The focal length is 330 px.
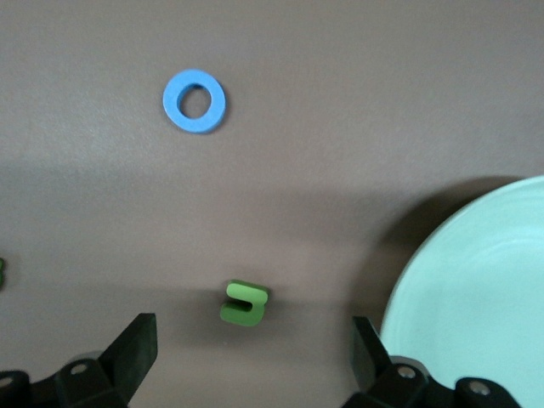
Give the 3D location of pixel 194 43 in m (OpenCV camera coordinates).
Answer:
(-0.044, -0.089, 0.179)

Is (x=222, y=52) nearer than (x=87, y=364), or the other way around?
(x=87, y=364)

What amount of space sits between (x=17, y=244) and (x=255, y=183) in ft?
0.457

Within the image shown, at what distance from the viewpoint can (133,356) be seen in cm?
12.7

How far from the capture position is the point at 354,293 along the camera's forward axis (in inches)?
7.80

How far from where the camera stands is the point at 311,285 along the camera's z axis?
0.644ft

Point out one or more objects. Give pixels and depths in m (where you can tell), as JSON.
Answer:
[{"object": "blue ring letter", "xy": [195, 100]}, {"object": "small green letter", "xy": [243, 303], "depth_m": 0.195}]

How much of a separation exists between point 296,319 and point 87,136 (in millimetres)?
159

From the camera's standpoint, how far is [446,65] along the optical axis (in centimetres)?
18.6

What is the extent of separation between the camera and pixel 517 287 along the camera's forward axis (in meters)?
0.198

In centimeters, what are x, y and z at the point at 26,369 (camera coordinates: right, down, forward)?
(-14.6, 9.5, 19.2)

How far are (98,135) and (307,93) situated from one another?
0.118 metres

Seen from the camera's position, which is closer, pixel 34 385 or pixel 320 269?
pixel 34 385

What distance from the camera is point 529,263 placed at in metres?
0.196

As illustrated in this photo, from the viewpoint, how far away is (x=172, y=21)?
17.7 cm

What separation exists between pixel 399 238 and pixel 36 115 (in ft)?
0.710

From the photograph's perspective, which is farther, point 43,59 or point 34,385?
point 43,59

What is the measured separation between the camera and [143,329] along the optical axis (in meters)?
0.138
